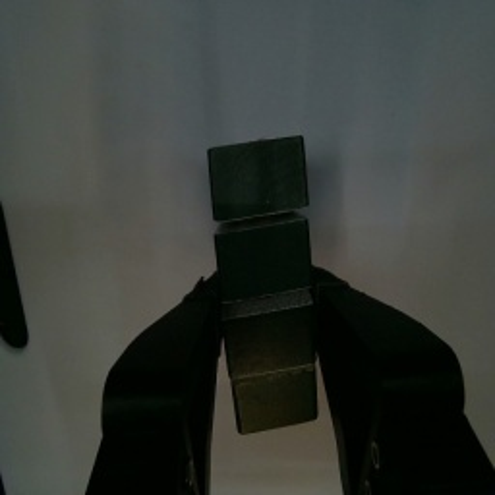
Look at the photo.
Q1. What's the end-to-end length of the sushi roll?
A1. 3.0 cm.

Q2. How much distance separates the camera from the sushi roll?
A2. 9.6 cm.

